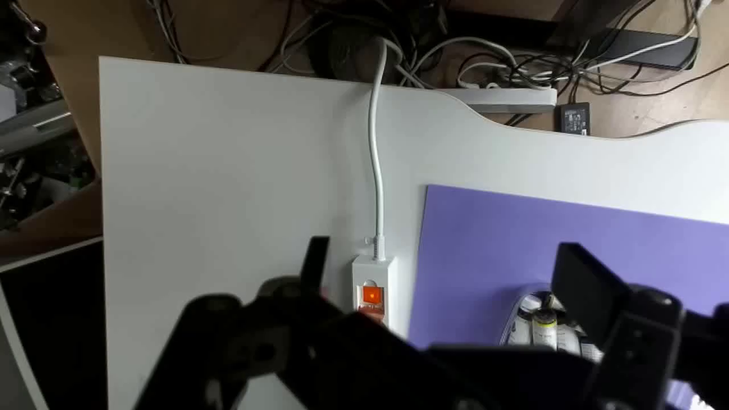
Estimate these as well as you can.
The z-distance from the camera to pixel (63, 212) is 1.020 meters.
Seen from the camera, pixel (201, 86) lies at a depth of 0.540 meters.
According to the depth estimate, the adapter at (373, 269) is 0.482 meters from the camera.
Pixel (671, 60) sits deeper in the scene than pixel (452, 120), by 0.671 meters.
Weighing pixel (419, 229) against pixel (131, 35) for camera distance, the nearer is pixel (419, 229).
